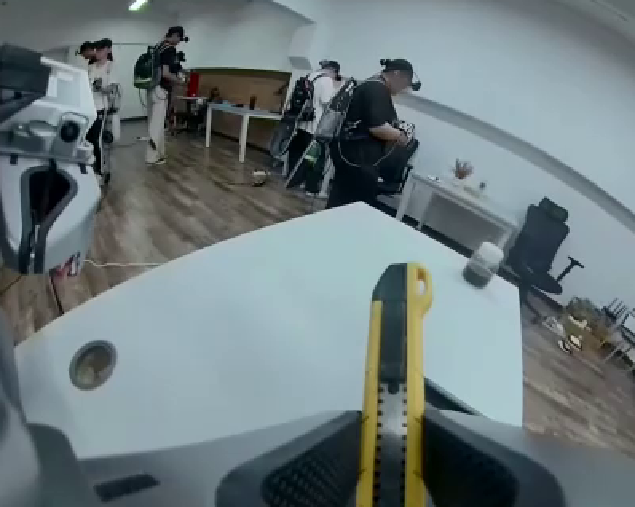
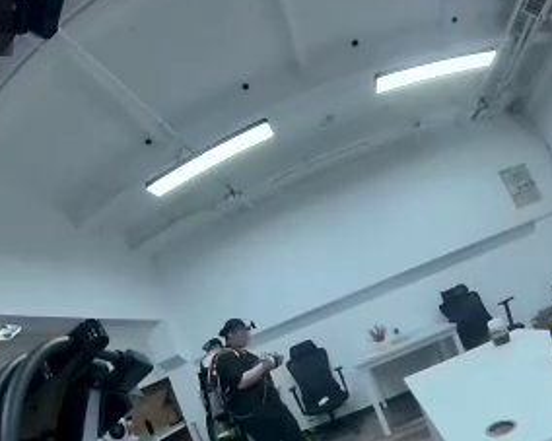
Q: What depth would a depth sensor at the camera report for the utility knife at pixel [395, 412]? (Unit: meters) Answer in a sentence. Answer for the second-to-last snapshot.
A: From where the picture was taken, the utility knife at pixel [395, 412] is about 0.087 meters away.
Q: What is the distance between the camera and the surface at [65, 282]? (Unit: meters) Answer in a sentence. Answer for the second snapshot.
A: The surface at [65, 282] appears at a camera distance of 2.711 meters.
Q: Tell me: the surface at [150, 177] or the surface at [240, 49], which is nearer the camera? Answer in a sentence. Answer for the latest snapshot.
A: Comparing the surface at [150, 177] with the surface at [240, 49], the nearer to the camera is the surface at [240, 49].
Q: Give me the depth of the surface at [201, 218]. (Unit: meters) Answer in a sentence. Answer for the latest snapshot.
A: Seen from the camera, the surface at [201, 218] lies at a depth of 3.922 meters.
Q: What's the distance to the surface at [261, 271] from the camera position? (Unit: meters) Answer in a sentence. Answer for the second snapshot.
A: In camera coordinates, the surface at [261, 271] has a depth of 3.685 meters.
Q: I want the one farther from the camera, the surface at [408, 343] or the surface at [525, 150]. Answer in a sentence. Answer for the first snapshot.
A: When the surface at [408, 343] and the surface at [525, 150] are compared by camera distance, the farther is the surface at [525, 150].
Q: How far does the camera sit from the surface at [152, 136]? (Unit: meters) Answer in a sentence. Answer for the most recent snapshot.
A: By my estimate, the surface at [152, 136] is 2.973 meters from the camera.
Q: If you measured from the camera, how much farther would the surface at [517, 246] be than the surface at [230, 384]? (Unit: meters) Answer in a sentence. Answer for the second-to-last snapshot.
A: The surface at [517, 246] is farther from the camera than the surface at [230, 384] by 1.594 meters.
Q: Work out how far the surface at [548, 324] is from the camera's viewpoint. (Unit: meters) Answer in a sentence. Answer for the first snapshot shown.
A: The distance from the camera to the surface at [548, 324] is 1.592 meters.
